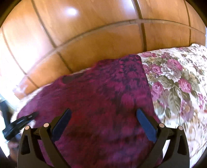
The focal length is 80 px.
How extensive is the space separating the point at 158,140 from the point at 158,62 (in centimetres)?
26.4

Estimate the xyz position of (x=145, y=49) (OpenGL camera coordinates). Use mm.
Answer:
(208, 175, -320)

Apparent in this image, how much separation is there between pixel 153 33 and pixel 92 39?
289 mm

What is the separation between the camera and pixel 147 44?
0.981ft

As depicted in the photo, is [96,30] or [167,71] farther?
[96,30]

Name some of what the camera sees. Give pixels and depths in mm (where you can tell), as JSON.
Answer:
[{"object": "wardrobe", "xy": [90, 32], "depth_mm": 266}, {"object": "bare bedspread", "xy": [175, 84]}, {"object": "garment", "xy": [103, 90]}]

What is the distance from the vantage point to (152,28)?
0.785 feet

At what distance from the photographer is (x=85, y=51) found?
0.32 m

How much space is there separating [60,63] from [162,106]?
1.421 ft

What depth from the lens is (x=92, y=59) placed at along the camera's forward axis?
35.4 centimetres

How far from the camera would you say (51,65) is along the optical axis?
346 millimetres

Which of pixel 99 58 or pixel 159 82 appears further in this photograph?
pixel 99 58

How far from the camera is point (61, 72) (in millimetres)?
382

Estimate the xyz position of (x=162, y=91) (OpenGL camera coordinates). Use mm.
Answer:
(151, -15, -160)

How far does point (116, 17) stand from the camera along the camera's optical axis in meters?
0.22

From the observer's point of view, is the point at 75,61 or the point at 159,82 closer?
the point at 159,82

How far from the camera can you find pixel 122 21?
0.23 meters

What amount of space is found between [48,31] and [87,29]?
0.17 meters
